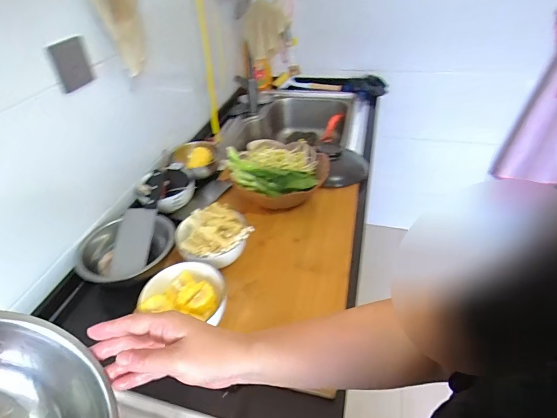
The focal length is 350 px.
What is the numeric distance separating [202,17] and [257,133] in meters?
0.413

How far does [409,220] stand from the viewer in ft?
6.164

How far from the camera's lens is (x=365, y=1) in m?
1.364

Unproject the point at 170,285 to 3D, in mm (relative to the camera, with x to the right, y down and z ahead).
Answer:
(-194, 137, 619)

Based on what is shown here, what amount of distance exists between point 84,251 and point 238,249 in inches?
12.82

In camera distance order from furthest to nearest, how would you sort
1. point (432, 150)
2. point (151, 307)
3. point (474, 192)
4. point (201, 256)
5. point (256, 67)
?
point (474, 192) → point (432, 150) → point (256, 67) → point (201, 256) → point (151, 307)

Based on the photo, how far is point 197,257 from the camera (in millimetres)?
654

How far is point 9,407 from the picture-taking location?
307 mm

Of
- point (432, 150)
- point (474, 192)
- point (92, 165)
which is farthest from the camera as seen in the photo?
point (474, 192)

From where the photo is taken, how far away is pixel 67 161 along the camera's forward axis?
935mm

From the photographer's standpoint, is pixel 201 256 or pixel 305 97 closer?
pixel 201 256

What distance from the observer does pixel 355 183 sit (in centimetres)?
93.0

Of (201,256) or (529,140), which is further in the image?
(529,140)

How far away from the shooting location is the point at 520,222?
190.8 cm

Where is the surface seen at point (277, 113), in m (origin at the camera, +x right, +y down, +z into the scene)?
(-0.007, -0.386, 1.418)

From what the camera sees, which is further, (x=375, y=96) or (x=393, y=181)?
(x=393, y=181)

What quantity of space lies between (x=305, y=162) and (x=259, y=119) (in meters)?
0.468

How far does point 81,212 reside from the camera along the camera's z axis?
100.3 centimetres

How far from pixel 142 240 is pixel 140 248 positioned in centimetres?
2.0

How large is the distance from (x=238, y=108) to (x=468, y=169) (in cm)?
120.0

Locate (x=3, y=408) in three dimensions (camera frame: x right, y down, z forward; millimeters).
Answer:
(-249, 180, 304)

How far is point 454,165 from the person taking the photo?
175.4cm

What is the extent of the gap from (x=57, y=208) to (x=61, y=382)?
0.782m
